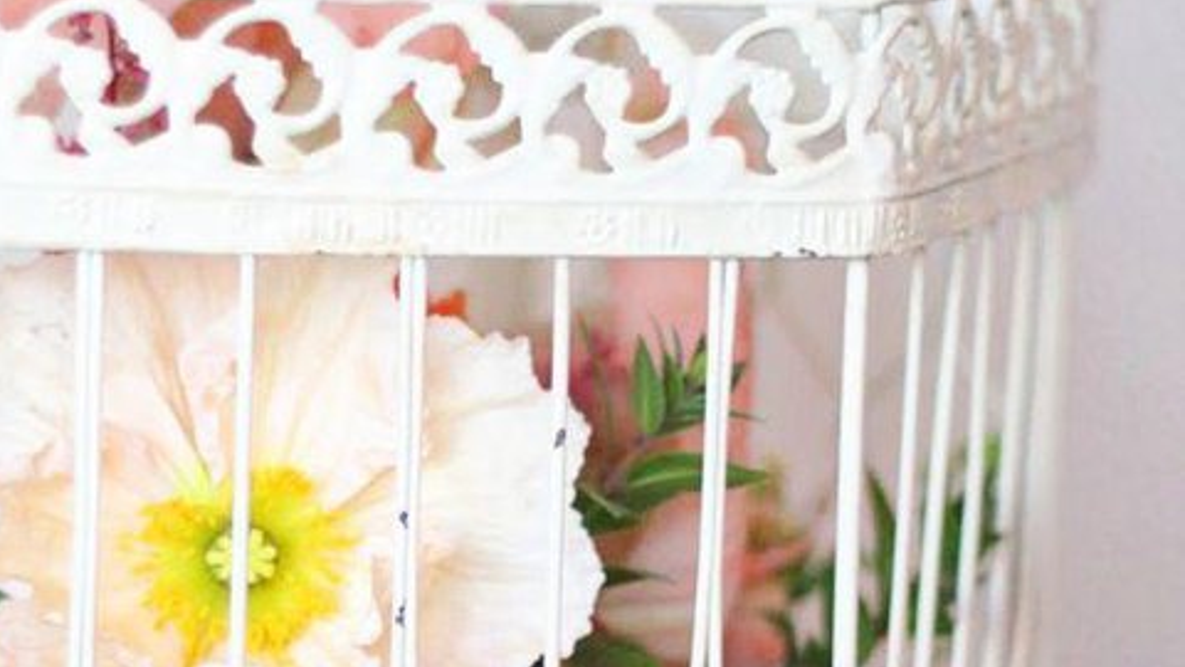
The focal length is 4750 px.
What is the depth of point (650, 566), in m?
0.760
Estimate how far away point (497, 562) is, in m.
0.683
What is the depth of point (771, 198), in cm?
66.1
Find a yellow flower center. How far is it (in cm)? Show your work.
Location: (270, 574)
Endpoints: (134, 569), (351, 549)
Size in the image = √((351 − 134)² + (569 − 549)²) = 218 px
Actual size ≈ 3.1 cm
Depth = focal length × actual size ÷ size in the image = 4750 × 3.1 ÷ 218 = 67.5 cm
